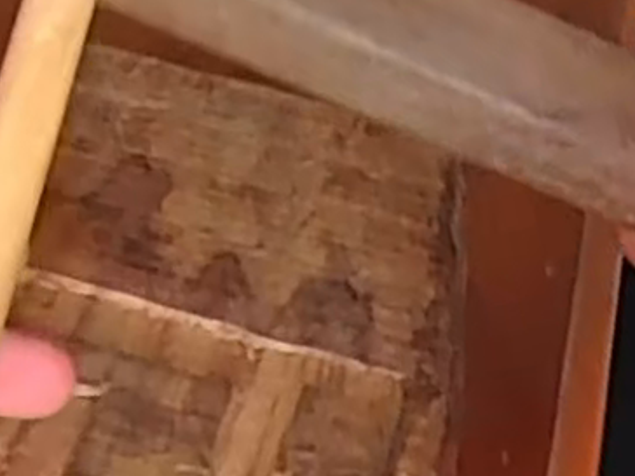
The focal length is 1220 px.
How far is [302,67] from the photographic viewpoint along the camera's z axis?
220 mm

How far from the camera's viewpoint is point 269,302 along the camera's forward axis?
9.44 inches

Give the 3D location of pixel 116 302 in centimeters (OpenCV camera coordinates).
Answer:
(-4.0, 1.3, 23.7)

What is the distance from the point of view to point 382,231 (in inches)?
10.12

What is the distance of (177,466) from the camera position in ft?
0.692

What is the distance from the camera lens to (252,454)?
0.217 meters

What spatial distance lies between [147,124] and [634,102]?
0.104 m

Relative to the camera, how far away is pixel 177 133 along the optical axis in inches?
10.57

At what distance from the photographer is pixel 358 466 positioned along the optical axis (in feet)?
0.713

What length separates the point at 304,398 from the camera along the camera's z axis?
0.226 m

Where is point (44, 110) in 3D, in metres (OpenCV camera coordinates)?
(-0.044, -0.020, 0.192)

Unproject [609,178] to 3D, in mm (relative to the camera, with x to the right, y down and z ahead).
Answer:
(53, -11, 230)

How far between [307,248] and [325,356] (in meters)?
0.027

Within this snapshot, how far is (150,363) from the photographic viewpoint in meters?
0.227

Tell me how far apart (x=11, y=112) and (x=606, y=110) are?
4.22 inches
